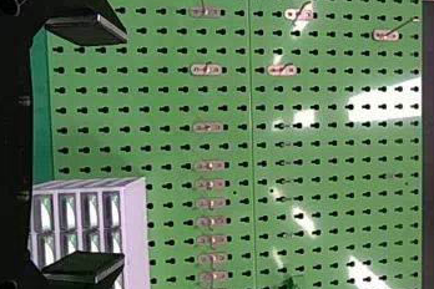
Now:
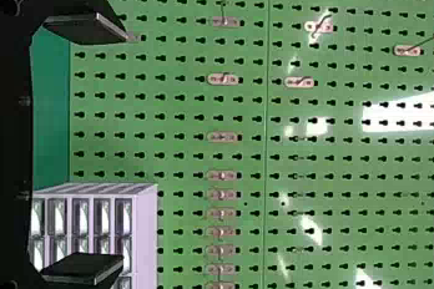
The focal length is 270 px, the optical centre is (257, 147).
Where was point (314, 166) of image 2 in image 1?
[301, 152]
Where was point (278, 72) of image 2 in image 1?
[261, 61]
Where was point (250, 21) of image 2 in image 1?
[230, 11]
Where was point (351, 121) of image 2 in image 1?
[334, 106]
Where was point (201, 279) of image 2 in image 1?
[194, 269]
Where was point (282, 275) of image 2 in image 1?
[274, 261]
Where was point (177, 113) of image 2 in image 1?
[162, 106]
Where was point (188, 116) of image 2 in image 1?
[173, 108]
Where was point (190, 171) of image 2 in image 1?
[177, 162]
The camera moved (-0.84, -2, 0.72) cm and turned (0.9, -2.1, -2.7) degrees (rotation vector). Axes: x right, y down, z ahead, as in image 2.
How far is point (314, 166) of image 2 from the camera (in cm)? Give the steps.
In image 1: (301, 152)
Lens distortion: small
Without the rotation = (301, 152) rotated by (-0.9, 2.1, 2.7) degrees = (311, 159)
Disparity in y = 159 - 166 = -7 px, too small to triangulate
Depth ~ 72.7 cm
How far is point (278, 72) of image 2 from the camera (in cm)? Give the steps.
In image 1: (261, 61)
Lens distortion: small
Without the rotation = (261, 61) rotated by (-0.9, 2.1, 2.7) degrees = (275, 66)
Disparity in y = 66 - 72 = -6 px, too small to triangulate
Depth ~ 71.2 cm
